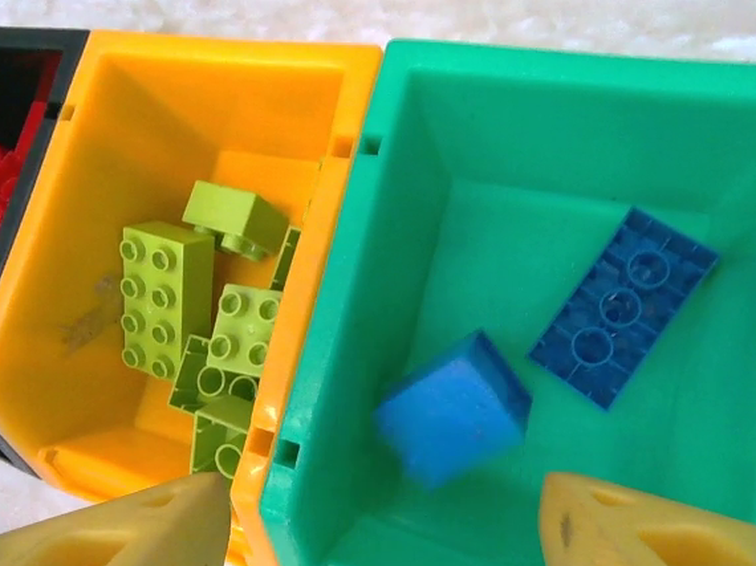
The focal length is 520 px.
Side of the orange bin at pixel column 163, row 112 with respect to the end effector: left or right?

I'm going with left.

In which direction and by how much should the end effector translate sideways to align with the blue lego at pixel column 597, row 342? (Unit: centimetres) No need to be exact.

Roughly 7 centimetres to the right for the blue lego at pixel column 597, row 342.

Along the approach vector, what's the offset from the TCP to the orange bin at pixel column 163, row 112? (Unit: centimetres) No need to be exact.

Roughly 16 centimetres ahead of the tips.

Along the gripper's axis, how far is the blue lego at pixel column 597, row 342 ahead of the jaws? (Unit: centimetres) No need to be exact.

I'd say 8 centimetres.

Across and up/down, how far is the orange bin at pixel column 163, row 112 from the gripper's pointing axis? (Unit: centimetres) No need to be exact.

The sideways and vertical offset from the gripper's axis to the orange bin at pixel column 163, row 112 is 9 centimetres to the left and 5 centimetres up.

